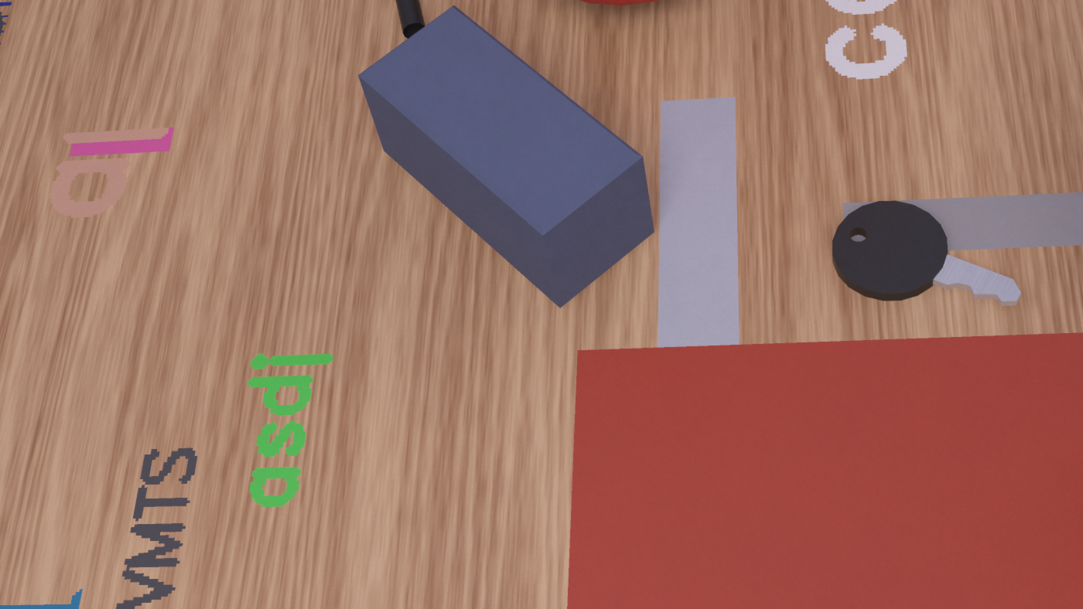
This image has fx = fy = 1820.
How far is the block at (510, 154) located from the key at (907, 256) in m?
0.094 metres.
Depth reading at the point at (230, 348) in m?
0.434 metres.
How far is the key at (907, 256) from me, looking through this camera in m?
0.418 metres.
Need depth of the block at (510, 154) from the camera. Answer in m.
0.414 metres.
how far is the point at (561, 144) from the point at (474, 110) in real life
Answer in m.
0.024 metres.
Depth comparison between the point at (307, 141) and the point at (608, 481): which is farther?
The point at (307, 141).
Depth estimate for the point at (509, 273), please. Answer in m.
0.435 metres.
Let me know the depth of the point at (474, 110). Answer in m.
0.423 metres.
